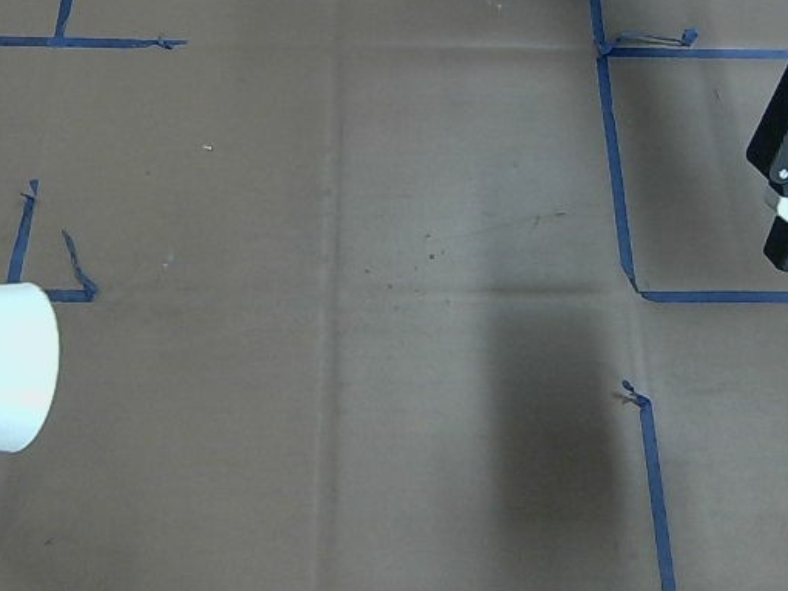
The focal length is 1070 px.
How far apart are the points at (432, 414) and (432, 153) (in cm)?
22.4
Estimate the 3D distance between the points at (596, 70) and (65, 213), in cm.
47.7
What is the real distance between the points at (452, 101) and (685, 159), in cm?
20.9
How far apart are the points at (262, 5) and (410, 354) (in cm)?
35.6
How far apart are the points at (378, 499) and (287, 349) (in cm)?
13.3
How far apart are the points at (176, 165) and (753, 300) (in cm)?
48.8
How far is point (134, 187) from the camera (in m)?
0.90
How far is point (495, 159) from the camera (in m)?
0.92
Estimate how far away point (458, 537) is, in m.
0.77
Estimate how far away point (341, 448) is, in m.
0.80
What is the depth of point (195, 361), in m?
0.82
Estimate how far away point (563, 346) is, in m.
0.84
